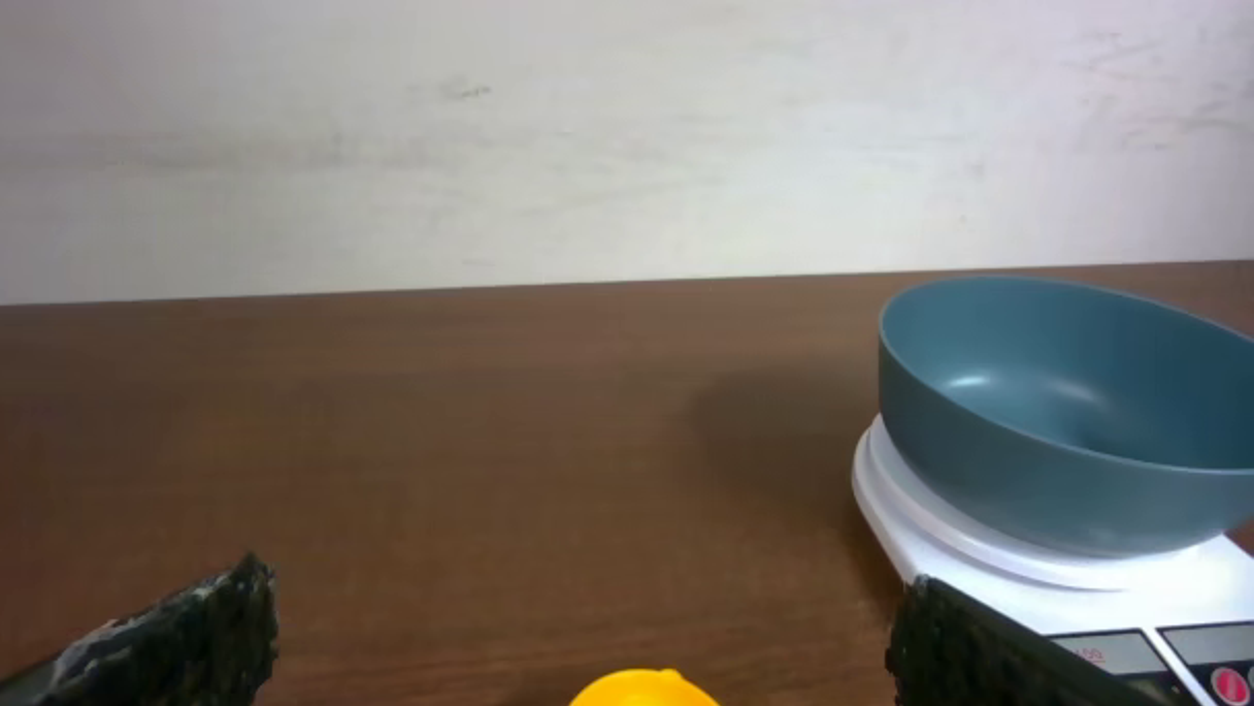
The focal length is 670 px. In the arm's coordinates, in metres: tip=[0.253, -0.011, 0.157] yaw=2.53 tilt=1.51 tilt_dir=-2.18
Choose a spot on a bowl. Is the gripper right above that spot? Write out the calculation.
Bowl: at (1059, 413)
Where the gripper would land: below the picture
Gap right in the picture ≈ 0.246 m
Gap up in the picture ≈ 0.233 m
Picture right, in the arm's axes = (cos(yaw), sin(yaw)) = (cos(2.53), sin(2.53)) = (-0.819, 0.574)
Picture up, in the arm's axes = (-sin(yaw), cos(yaw)) = (-0.574, -0.819)
Move = gap right · picture right + gap up · picture up = 0.246 · (-0.819, 0.574) + 0.233 · (-0.574, -0.819) = (-0.335, -0.050) m
New position = tip + move = (0.253, -0.011) + (-0.335, -0.050) = (-0.082, -0.061) m
Length of the move = √((-0.335)² + (-0.050)²) = 0.339 m
Lined up (within 0.02 m)? 0.339 ≥ 0.02, so no
